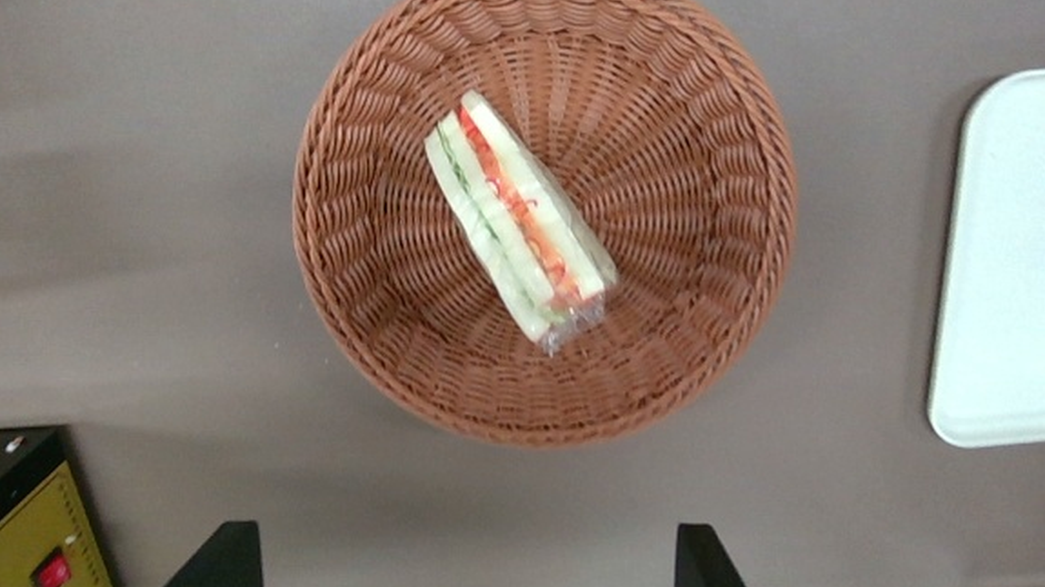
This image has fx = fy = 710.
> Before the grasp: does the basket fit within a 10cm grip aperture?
no
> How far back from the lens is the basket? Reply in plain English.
Approximately 45.1cm.
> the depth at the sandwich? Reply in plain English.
It's 36.5cm away.
